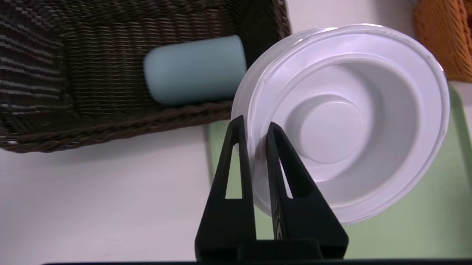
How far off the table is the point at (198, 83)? approx. 8.0 centimetres
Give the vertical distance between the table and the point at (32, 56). approx. 5.9 centimetres
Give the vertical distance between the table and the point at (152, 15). approx. 1.7 centimetres
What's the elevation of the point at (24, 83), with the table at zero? approx. 7.1 centimetres
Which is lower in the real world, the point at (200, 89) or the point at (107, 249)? the point at (107, 249)
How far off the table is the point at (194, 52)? approx. 8.4 centimetres
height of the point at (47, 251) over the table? approx. 0.0 centimetres
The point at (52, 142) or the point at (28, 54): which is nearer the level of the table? the point at (28, 54)
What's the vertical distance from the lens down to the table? approx. 32.7 centimetres
